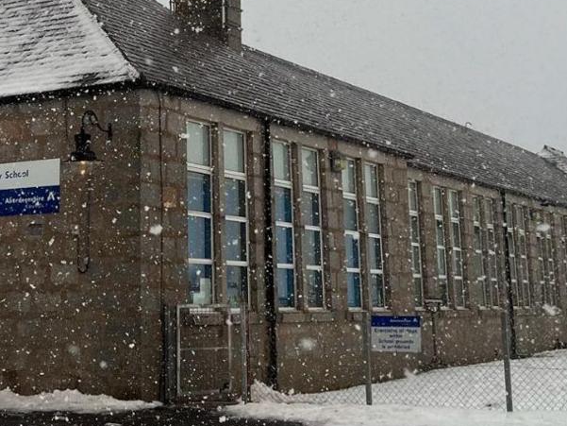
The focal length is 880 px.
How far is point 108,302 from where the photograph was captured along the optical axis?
42.6 ft

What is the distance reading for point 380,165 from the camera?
1980cm

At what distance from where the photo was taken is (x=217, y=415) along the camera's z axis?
39.1 ft

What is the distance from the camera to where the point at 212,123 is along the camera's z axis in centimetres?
1494

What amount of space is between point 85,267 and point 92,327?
0.91 m

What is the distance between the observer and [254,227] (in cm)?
1550

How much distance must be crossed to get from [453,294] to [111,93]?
42.5 feet

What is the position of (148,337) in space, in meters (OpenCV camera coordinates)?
(-1.98, 1.83, 12.86)

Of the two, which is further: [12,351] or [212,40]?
[212,40]

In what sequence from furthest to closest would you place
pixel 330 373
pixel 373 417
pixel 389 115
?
pixel 389 115 > pixel 330 373 > pixel 373 417

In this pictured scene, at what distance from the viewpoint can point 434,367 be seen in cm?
2129

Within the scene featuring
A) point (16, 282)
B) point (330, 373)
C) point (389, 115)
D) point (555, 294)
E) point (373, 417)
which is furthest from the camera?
point (555, 294)

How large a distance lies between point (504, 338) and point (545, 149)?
112ft

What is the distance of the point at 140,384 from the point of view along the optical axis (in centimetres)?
1269

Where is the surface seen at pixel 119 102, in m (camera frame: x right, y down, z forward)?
(-2.54, -1.71, 13.45)

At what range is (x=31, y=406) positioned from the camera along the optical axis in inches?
492

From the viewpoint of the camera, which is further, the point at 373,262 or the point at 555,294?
the point at 555,294

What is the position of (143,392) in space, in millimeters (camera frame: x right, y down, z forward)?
(-2026, 2608, 12705)

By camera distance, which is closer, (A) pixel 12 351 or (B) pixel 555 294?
(A) pixel 12 351

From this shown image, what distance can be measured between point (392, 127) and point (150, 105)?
1190cm

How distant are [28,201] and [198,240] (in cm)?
282

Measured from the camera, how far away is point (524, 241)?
29.0 metres

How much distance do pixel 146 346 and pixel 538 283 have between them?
19448 mm
